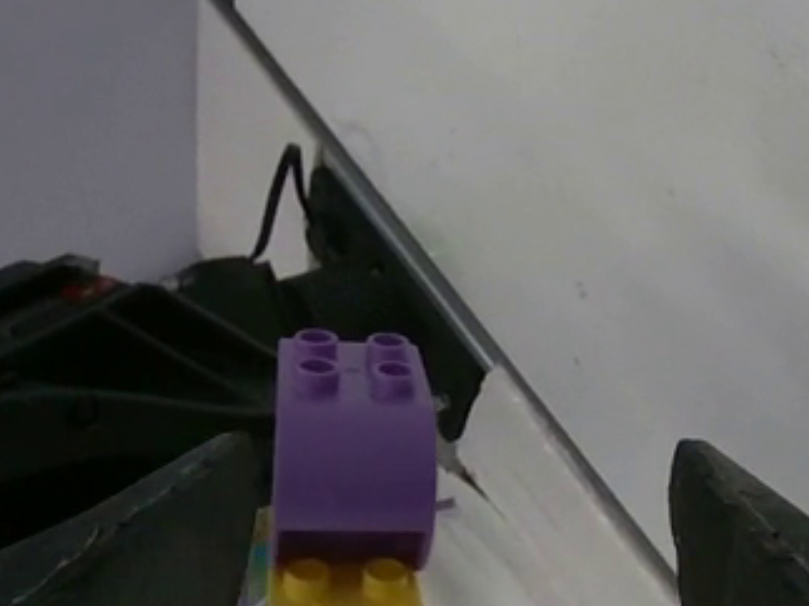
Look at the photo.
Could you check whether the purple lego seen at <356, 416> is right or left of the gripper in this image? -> left
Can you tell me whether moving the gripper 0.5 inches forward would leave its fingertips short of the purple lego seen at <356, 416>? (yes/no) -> yes
